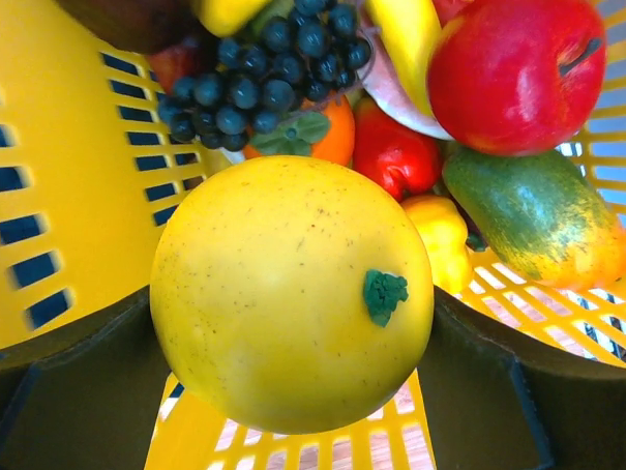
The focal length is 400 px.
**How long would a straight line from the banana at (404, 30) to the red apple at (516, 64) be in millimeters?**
approx. 74 mm

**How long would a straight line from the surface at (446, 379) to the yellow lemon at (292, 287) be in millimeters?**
approx. 49 mm

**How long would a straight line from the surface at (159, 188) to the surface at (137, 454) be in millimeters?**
approx. 171 mm

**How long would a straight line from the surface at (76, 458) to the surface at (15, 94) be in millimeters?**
approx. 142 mm

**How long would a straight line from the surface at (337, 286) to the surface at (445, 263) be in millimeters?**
approx. 190 mm

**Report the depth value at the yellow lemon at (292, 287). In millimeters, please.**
approx. 91 mm

